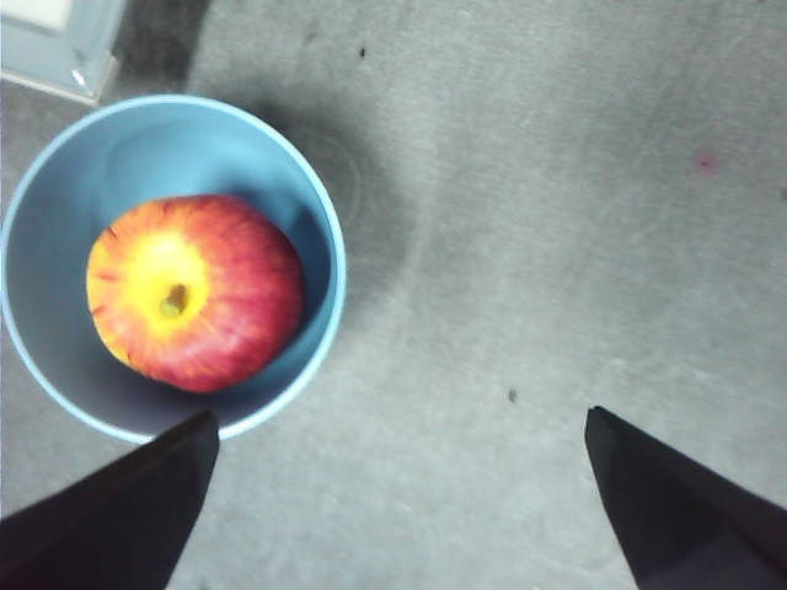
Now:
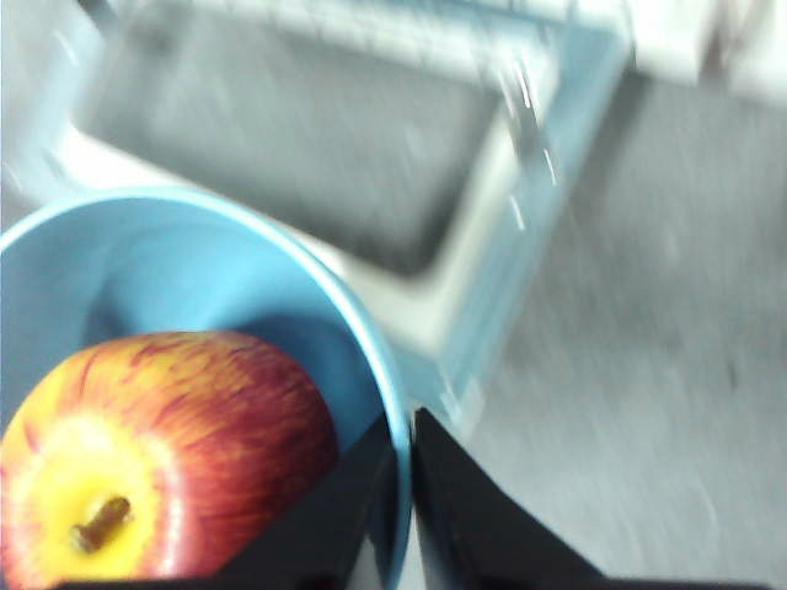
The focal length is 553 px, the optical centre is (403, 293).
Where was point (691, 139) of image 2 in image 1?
out of view
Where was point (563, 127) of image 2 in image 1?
out of view
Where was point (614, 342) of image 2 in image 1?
[269, 43]
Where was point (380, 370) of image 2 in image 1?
moved
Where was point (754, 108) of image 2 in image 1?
out of view
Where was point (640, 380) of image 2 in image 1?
[294, 75]
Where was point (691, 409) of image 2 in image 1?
[338, 94]
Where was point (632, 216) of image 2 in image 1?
out of view
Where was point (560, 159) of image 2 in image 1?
out of view
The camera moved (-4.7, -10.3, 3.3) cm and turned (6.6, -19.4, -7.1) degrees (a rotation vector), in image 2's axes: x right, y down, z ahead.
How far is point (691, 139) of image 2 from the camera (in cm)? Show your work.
Match in image 1: out of view, so can't triangulate
Estimated depth ≈ 22.9 cm
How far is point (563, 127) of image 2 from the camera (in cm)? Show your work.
Match in image 1: out of view, so can't triangulate
Estimated depth ≈ 24.8 cm
